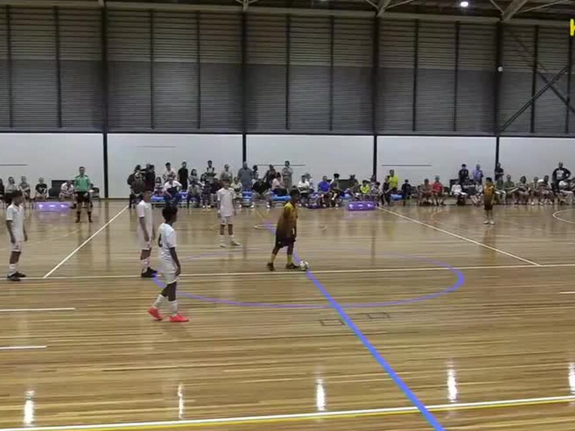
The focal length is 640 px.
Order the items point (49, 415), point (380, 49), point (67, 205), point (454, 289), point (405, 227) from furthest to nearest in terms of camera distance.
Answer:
point (380, 49) > point (67, 205) > point (405, 227) > point (454, 289) > point (49, 415)

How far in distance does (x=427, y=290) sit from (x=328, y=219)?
34.8 feet

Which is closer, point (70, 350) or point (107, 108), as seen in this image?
point (70, 350)

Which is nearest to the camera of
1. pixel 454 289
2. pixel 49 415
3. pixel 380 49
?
pixel 49 415

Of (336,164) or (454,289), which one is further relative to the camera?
(336,164)

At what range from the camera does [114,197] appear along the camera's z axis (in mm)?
27635

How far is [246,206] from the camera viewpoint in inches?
977

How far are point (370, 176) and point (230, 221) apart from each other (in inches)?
585

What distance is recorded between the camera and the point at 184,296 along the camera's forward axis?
385 inches

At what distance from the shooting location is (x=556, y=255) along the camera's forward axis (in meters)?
13.7

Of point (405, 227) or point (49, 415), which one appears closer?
point (49, 415)

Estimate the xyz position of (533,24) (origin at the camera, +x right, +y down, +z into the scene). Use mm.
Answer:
(11095, -8634, 28694)

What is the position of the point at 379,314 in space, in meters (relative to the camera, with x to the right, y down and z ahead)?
(1.25, 1.36, 8.71)

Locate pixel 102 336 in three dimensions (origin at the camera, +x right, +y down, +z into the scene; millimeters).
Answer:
(-2188, 1437, 7697)

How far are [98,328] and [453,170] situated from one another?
23.5 metres

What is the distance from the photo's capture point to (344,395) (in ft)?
19.1

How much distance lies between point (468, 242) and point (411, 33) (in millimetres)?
15385

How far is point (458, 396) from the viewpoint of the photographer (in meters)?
5.77

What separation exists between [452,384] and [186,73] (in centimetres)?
2339

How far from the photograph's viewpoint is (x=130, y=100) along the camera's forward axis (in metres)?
27.3

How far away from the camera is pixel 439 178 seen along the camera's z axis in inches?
1128

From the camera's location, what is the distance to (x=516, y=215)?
22185 millimetres

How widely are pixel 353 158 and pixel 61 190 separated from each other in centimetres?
1213
